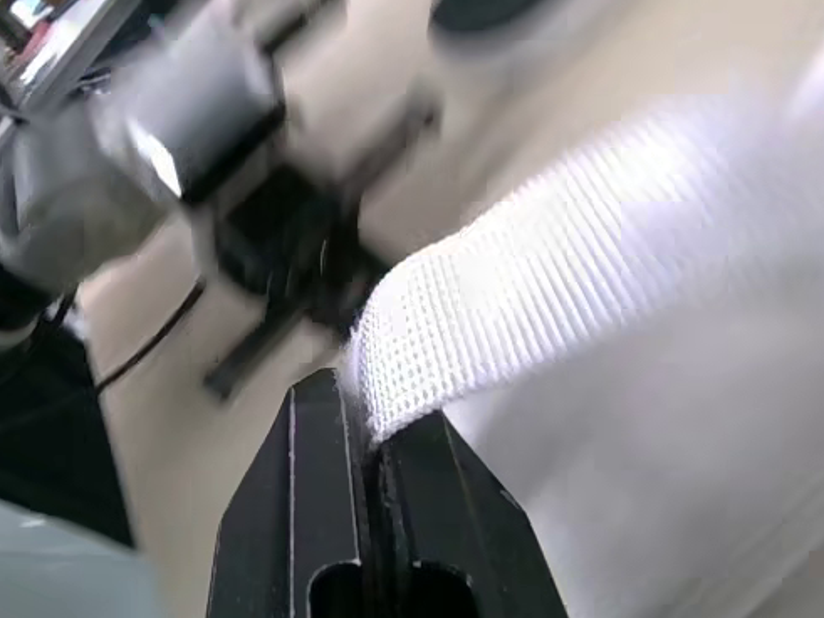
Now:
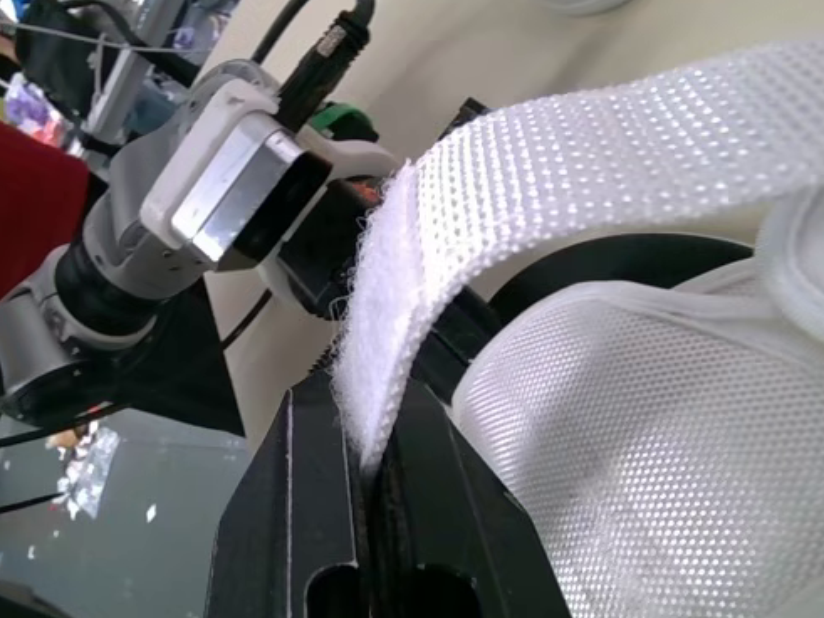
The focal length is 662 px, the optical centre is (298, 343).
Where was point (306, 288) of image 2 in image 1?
[245, 255]
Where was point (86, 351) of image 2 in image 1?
out of view
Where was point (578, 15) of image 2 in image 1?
[493, 73]
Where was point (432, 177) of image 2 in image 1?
moved
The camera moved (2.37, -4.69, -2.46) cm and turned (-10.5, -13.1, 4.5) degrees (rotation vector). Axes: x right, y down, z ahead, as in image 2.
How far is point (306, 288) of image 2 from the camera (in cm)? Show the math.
In image 1: (245, 255)
Lens distortion: small
With the camera's turn undone = (245, 255) rotated by (10.5, 13.1, -4.5) degrees = (386, 124)
Shift in y = 124 − 288 = -164 px
Pixels from centre = 124 − 343 = -219 px
Depth = (focal length × move down − pixels from centre × move ahead) / shift = (662 × (-4.69) − (-219) × (-2.46)) / (-164) = (-3104.78 − 538.74) / (-164) = -3643.52 / (-164) = 22.2 cm
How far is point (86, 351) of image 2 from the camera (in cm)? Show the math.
In image 1: out of view, so can't triangulate
Depth ≈ 34.9 cm
